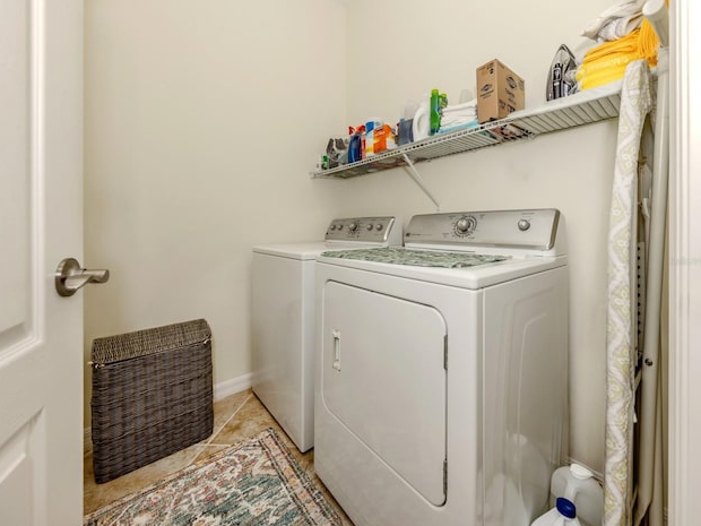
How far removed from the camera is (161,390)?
4.95ft

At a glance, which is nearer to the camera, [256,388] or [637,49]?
[637,49]

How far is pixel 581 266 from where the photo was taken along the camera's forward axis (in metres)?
1.25

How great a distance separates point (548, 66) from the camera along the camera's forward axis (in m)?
1.32

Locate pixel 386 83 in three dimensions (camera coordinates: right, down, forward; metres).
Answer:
(0.25, -1.27, 2.14)

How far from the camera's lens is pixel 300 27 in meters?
2.28

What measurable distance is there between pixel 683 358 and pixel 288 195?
2.12 metres

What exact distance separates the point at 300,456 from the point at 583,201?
1.74 meters

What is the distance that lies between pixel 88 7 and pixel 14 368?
193cm

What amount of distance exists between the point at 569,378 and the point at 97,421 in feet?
6.77

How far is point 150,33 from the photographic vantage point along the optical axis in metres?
1.69

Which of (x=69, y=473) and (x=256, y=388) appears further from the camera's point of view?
(x=256, y=388)

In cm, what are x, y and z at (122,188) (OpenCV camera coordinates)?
(-123, -40, 164)

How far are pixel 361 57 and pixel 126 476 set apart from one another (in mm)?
2983

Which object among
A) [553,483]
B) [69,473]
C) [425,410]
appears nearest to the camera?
[69,473]

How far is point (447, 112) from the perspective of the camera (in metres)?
1.42

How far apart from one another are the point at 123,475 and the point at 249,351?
0.87 metres

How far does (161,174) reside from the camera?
1.76 metres

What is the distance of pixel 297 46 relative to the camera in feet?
7.48

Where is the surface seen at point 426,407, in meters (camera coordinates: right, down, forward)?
(0.22, 0.41, 0.87)

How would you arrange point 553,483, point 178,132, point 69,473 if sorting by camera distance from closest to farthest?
1. point 69,473
2. point 553,483
3. point 178,132

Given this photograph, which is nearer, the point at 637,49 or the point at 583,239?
the point at 637,49

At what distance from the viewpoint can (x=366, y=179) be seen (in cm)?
228
